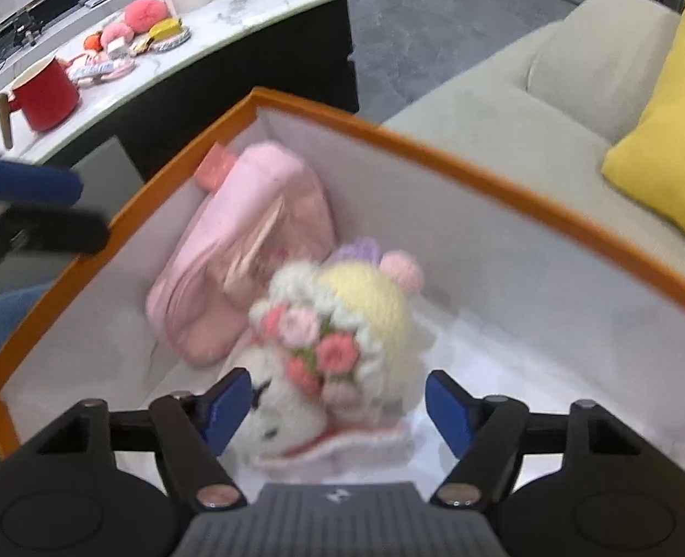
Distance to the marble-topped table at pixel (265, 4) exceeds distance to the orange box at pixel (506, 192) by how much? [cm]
roughly 44 cm

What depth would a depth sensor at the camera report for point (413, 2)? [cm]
roughly 143 cm

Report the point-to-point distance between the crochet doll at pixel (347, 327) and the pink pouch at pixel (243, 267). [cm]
roughly 8 cm

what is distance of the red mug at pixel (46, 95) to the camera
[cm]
roughly 43 cm

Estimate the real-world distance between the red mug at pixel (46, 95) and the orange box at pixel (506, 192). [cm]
roughly 60 cm

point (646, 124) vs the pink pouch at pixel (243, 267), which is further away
point (646, 124)

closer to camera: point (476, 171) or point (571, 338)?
point (476, 171)

